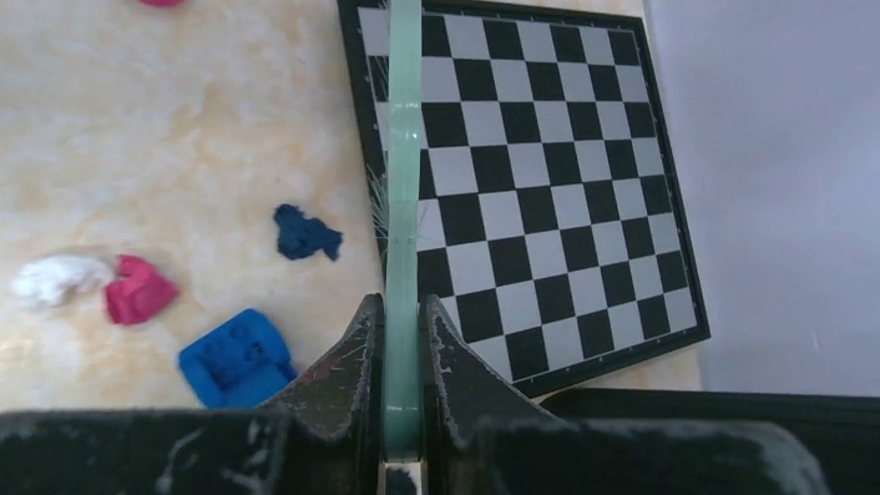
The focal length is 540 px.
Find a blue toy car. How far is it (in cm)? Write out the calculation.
Location: (236, 367)
Edge pixels: (196, 392), (281, 338)
Span in pixels = √((281 - 196)² + (392 - 338)²) = 101 px
Actual span ≈ 5.4 cm
Distance = focal length · actual span / span in pixels = 540 · 5.4 / 101 = 28.9 cm
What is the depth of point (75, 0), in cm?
32.3
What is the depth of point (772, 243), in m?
0.486
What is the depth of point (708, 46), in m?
0.535
